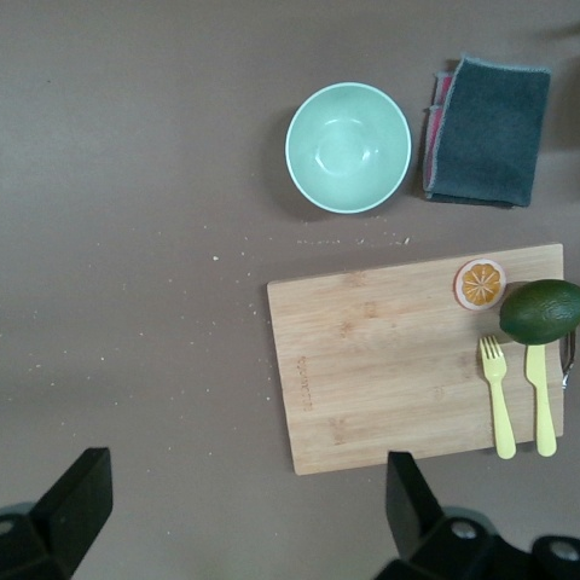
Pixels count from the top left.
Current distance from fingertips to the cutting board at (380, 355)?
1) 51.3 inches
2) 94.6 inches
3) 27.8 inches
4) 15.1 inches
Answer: 4
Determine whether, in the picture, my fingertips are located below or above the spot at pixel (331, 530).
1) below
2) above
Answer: 2
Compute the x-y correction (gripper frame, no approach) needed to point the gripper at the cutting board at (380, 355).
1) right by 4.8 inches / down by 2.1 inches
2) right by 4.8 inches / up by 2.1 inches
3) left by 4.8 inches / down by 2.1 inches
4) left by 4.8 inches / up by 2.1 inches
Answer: 1
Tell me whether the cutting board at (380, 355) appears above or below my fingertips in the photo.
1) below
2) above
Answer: 2
